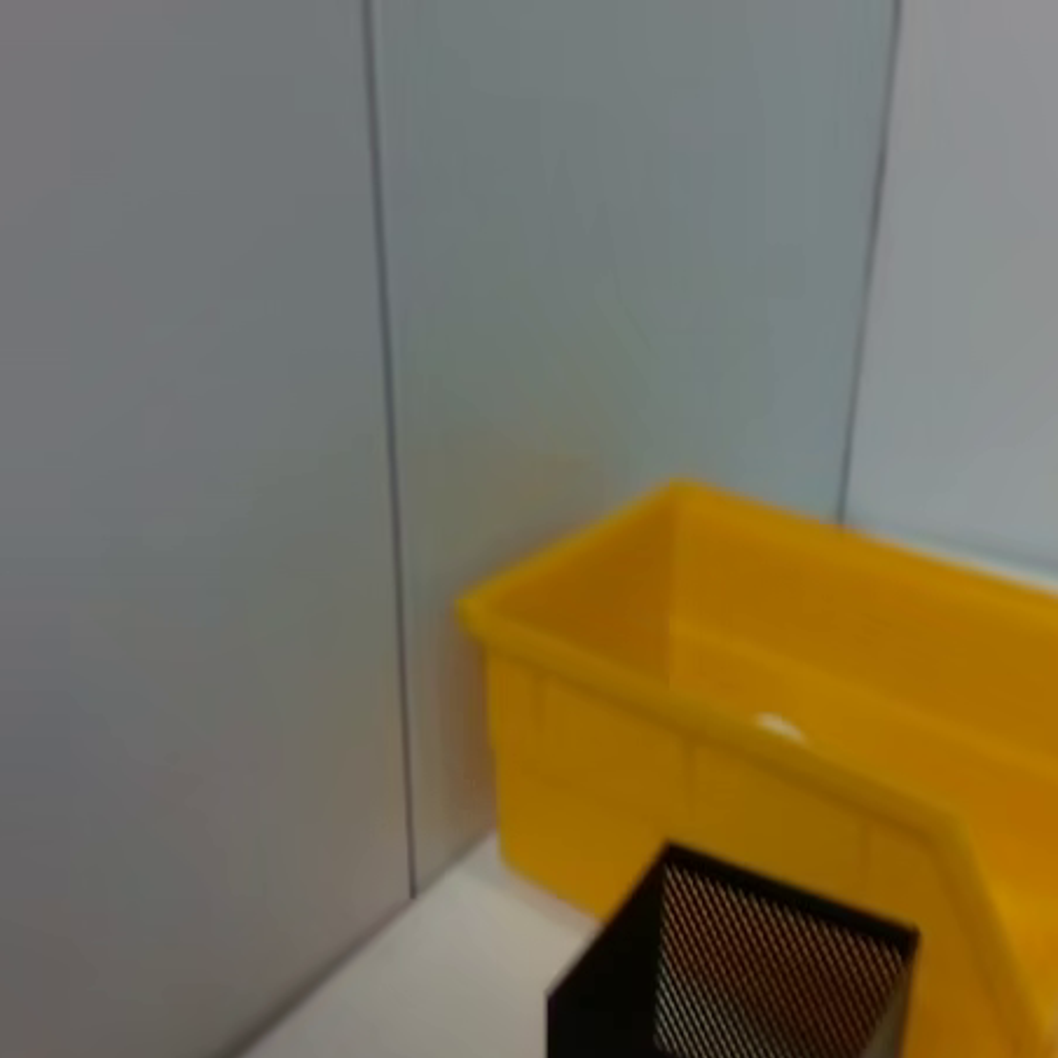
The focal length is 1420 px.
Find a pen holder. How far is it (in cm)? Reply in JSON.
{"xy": [745, 1007], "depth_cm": 40.5}
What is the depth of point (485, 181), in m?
0.463
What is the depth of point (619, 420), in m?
0.579
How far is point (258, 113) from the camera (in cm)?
37.4
